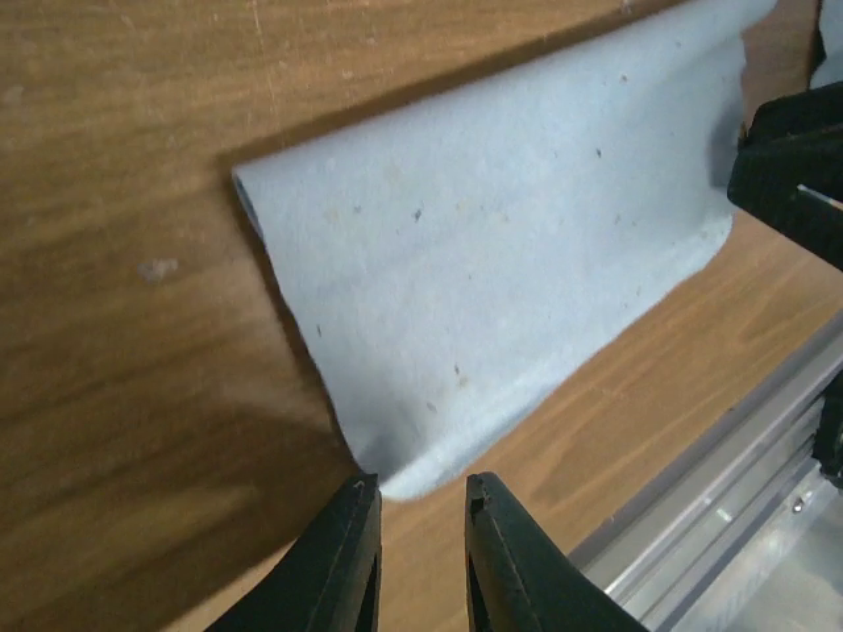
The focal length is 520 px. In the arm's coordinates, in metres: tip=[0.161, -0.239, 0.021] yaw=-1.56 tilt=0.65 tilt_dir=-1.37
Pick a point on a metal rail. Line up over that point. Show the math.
Metal rail: at (738, 500)
Spot straight below the gripper: (390, 478)
Gap right in the picture ≈ 0.198 m
Gap up in the picture ≈ -0.102 m
Picture right, in the arm's axes = (cos(yaw), sin(yaw)) = (cos(-1.56), sin(-1.56)) = (0.011, -1.000)
Picture up, in the arm's axes = (-sin(yaw), cos(yaw)) = (1.000, 0.011)
Move = gap right × picture right + gap up × picture up = 0.198 × (0.011, -1.000) + (-0.102) × (1.000, 0.011) = (-0.100, -0.199) m
Goal = tip + move = (0.161, -0.239) + (-0.100, -0.199) = (0.061, -0.438) m
Length of the move = √((-0.100)² + (-0.199)²) = 0.223 m
Lined up to begin with (within 0.02 m)? 0.223 ≥ 0.02, so no
